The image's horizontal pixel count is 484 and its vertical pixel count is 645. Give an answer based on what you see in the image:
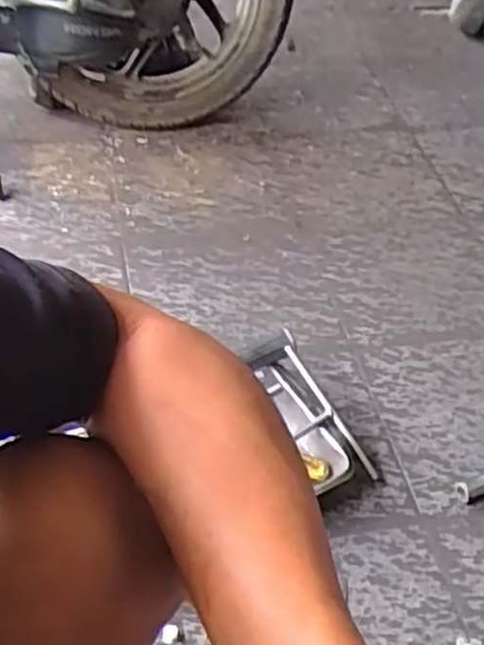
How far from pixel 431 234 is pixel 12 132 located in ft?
2.49

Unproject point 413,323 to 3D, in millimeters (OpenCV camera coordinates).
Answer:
(257, 5, 1150)

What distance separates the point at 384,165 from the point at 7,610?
1.27 m

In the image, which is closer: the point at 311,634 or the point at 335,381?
the point at 311,634

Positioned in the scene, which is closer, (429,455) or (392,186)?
(429,455)

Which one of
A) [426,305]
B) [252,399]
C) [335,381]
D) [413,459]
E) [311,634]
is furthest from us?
[426,305]

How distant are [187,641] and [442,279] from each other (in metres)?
0.71

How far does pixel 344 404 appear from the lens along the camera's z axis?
3.333ft

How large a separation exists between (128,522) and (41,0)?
3.145 ft

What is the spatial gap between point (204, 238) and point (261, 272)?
10.7 cm

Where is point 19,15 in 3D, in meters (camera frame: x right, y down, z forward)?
(-0.302, -0.413, 1.147)

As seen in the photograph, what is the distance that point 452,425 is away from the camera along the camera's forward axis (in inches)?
39.33

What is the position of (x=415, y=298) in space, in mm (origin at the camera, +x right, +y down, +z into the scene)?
(266, -33, 1182)

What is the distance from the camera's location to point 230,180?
139.1cm

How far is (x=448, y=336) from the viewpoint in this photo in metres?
1.14

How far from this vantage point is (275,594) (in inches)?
11.30

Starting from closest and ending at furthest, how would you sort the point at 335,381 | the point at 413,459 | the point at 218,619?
the point at 218,619 → the point at 413,459 → the point at 335,381

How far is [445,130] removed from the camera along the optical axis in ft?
5.20

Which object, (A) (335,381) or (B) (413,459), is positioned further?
(A) (335,381)

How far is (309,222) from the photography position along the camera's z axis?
131.6 cm

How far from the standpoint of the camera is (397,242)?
128.7cm

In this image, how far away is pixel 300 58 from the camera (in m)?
1.74

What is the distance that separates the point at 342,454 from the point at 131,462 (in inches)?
22.81
